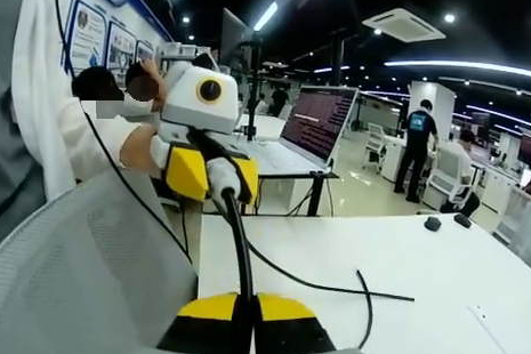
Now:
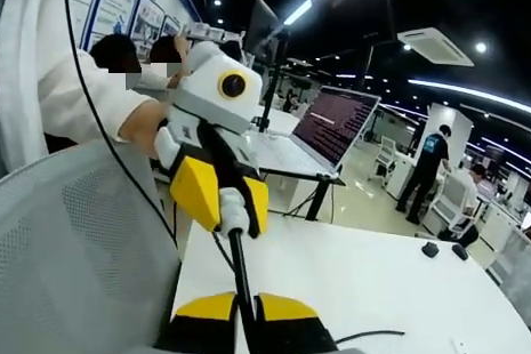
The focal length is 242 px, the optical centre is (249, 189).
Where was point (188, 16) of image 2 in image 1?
[160, 37]
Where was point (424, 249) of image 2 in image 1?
[426, 224]
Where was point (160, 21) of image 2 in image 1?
[133, 46]
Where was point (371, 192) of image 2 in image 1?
[367, 179]
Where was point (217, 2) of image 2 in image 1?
[185, 20]
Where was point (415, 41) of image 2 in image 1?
[384, 24]
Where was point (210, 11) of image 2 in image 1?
[180, 29]
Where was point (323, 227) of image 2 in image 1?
[325, 221]
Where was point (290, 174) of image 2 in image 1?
[285, 176]
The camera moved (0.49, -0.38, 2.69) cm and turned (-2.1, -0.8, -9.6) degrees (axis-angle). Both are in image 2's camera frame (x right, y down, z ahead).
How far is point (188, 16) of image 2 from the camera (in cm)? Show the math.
In image 1: (160, 37)
Lens distortion: too large to triangulate
Depth by eye ≈ 372.4 cm
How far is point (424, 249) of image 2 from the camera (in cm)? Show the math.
In image 1: (426, 224)
Lens distortion: too large to triangulate
Depth by eye ≈ 67.8 cm
